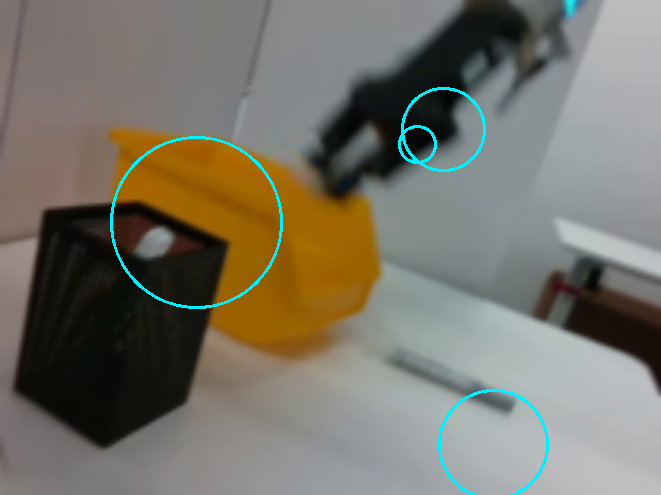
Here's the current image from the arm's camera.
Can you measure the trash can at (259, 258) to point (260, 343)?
About 6.9 cm

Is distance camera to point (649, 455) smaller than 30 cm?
No

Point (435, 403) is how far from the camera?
About 50.1 cm

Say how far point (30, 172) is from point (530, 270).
About 240.3 cm

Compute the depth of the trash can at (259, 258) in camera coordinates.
About 47.1 cm

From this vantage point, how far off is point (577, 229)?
About 222.1 cm

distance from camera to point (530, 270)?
About 267.5 cm

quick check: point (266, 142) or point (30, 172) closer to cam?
Point (30, 172)

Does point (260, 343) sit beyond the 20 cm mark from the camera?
Yes

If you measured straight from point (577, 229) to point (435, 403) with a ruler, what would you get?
About 190.8 cm

